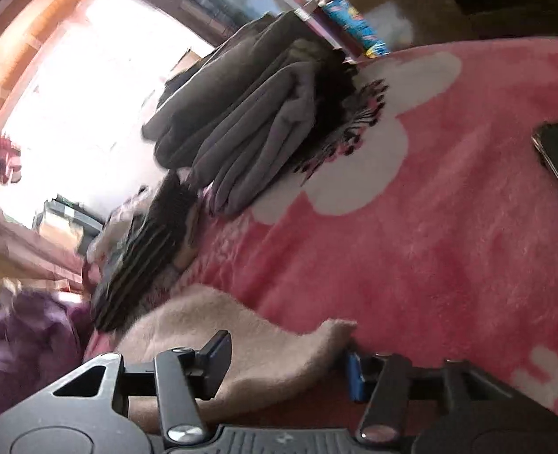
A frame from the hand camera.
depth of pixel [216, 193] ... 0.334m
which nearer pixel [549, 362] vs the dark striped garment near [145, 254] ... pixel [549, 362]
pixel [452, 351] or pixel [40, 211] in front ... pixel [452, 351]
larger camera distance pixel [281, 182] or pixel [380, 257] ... pixel [281, 182]
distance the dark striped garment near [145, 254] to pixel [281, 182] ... 0.169m
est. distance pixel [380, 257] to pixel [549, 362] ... 0.098m
